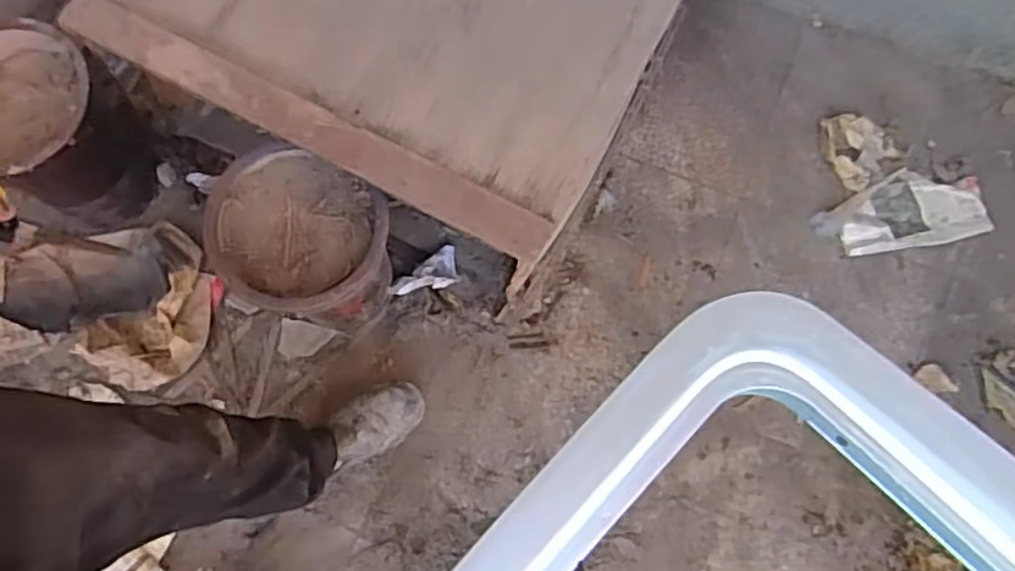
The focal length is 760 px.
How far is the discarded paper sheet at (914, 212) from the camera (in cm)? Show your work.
Opposite edges: (813, 222), (981, 198)
Actual size ≈ 31.2 cm
Apparent size = √((981 - 813)² + (222 - 198)²) = 170 px
Distance = focal length · actual size / apparent size = 760 · 31.2 / 170 = 139.5 cm
